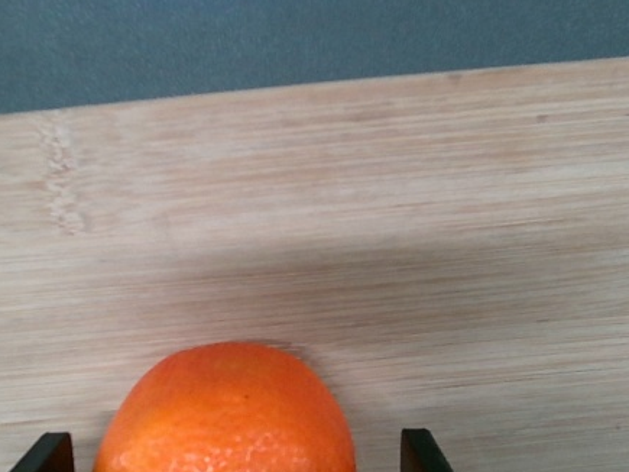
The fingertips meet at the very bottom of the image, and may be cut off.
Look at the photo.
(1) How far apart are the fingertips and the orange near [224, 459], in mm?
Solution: Estimated at 48 mm.
